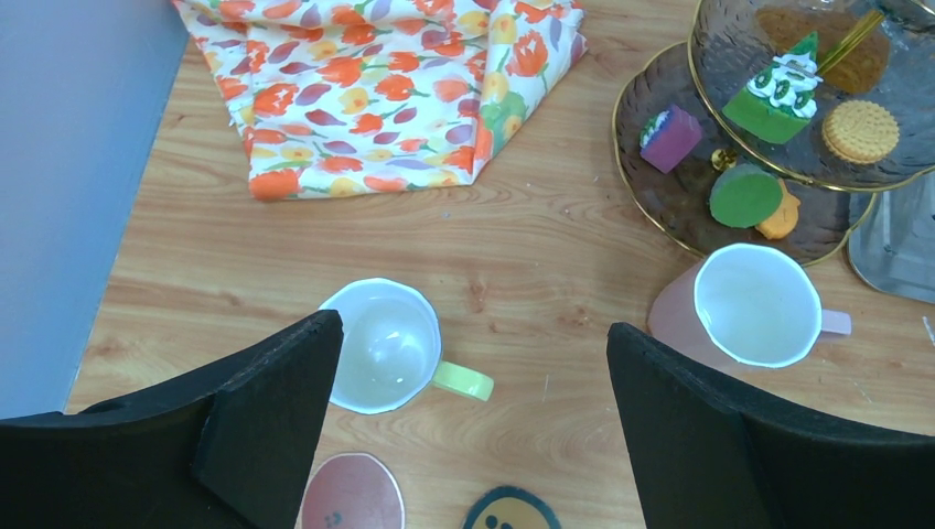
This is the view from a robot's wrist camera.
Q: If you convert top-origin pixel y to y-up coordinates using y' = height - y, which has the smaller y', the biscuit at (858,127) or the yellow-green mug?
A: the yellow-green mug
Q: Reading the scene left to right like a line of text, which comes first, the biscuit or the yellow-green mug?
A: the yellow-green mug
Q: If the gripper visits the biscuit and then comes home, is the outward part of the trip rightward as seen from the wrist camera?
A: yes
